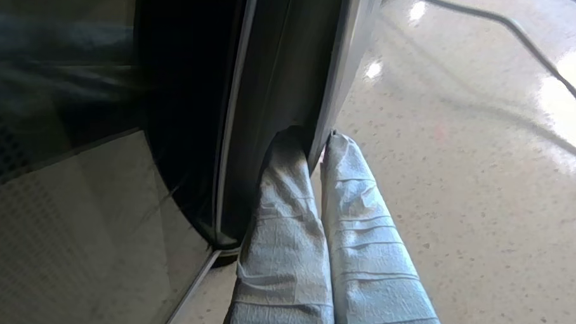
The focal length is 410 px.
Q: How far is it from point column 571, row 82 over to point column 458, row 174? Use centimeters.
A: I'd say 21.6 cm.
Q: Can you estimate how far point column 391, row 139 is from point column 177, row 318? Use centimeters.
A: 21.7 cm or so.
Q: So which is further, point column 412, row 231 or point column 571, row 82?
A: Looks like point column 571, row 82.
